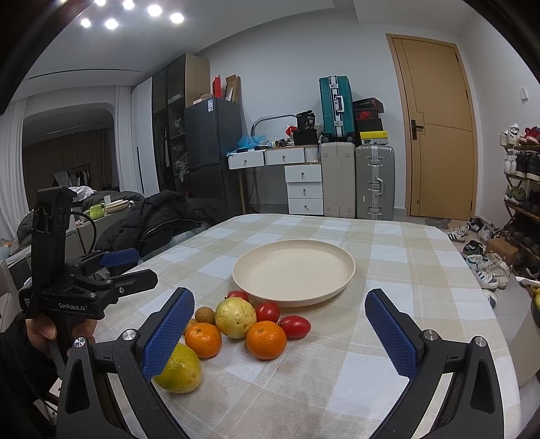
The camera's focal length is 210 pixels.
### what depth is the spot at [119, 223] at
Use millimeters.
It's 769mm away.

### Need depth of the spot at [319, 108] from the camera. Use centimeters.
Approximately 205.1cm.

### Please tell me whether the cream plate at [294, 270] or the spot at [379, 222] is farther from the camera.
The spot at [379, 222] is further away.

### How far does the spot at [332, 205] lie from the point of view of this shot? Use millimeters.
Looks like 1973mm.

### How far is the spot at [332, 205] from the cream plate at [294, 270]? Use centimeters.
About 170.4cm, straight-line.

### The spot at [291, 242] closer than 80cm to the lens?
yep

